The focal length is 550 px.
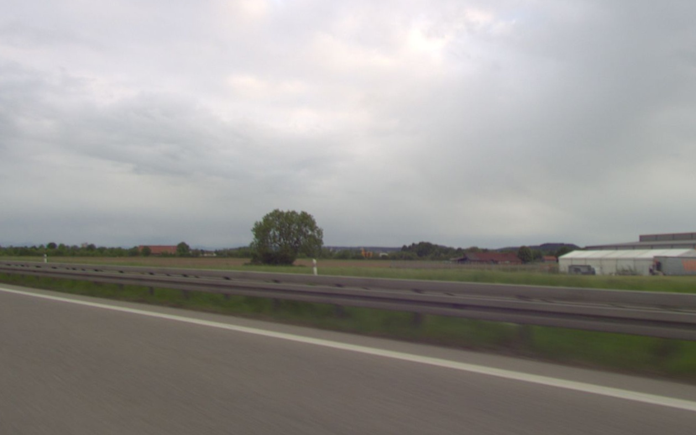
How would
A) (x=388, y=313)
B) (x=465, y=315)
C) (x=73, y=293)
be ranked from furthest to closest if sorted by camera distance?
(x=73, y=293)
(x=388, y=313)
(x=465, y=315)

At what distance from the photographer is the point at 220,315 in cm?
1215

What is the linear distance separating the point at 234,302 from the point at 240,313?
48.5 inches

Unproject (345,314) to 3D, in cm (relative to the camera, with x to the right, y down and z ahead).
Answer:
(-3, 192, 1131)

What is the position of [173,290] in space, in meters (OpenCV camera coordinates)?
(-4.49, 1.85, 14.72)

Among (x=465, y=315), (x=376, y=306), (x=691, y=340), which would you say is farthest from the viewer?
(x=376, y=306)

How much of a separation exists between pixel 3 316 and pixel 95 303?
333cm

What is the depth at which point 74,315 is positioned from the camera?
1283 cm

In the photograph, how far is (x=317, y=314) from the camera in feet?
36.9

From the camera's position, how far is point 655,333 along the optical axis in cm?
616

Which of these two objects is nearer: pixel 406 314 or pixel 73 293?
pixel 406 314

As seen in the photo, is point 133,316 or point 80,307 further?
point 80,307

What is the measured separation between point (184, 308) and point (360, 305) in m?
5.79

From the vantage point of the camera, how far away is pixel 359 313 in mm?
10454

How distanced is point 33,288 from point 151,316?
40.7 feet

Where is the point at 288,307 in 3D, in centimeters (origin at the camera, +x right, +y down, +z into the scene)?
(-126, 187, 1196)

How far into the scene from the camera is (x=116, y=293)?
1760 centimetres

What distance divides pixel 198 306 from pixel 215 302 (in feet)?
2.40

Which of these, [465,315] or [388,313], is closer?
[465,315]

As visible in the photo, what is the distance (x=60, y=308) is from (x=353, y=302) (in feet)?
28.2

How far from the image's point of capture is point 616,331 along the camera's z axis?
21.4 feet

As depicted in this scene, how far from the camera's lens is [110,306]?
1478cm

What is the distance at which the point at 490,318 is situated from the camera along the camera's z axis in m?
7.80
